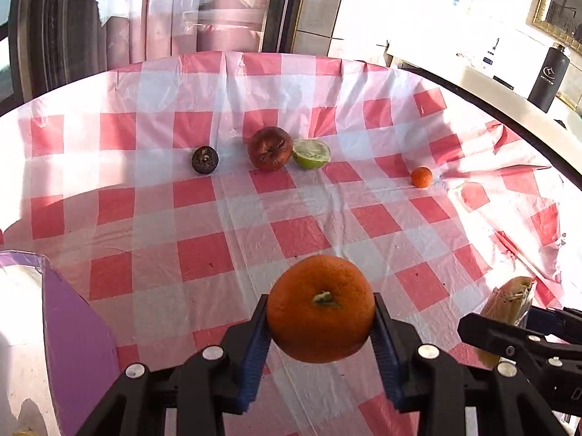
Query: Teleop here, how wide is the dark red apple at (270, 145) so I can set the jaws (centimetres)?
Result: Probably around 6.5cm.
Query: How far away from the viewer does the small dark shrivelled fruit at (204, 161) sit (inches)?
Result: Close to 13.6in.
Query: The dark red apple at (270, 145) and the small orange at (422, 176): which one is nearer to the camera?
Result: Should be the dark red apple.
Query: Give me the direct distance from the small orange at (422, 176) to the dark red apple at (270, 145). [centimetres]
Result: About 25.6cm.
